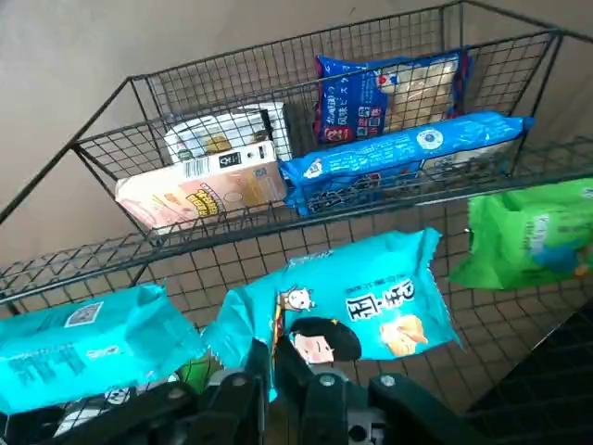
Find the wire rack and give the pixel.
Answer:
(131, 85)

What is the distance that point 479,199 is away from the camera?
15.7 cm

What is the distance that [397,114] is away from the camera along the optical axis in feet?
1.48

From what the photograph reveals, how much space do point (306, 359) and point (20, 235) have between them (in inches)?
24.57

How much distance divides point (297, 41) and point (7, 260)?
1.910ft

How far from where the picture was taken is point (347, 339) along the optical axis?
0.452 feet

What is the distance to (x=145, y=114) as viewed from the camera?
0.49 meters

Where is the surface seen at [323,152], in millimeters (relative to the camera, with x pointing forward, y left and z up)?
(337, -24, 67)

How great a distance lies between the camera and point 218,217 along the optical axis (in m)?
0.38

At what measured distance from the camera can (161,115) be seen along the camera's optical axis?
1.603 feet

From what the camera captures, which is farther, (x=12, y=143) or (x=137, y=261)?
(x=12, y=143)

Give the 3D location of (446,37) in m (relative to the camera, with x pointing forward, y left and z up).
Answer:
(0.457, -0.190, 0.239)

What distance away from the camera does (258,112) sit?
44.5 cm

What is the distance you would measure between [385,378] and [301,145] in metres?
0.43

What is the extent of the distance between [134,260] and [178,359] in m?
0.07

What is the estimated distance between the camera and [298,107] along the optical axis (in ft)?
1.60

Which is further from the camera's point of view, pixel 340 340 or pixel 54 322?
pixel 54 322
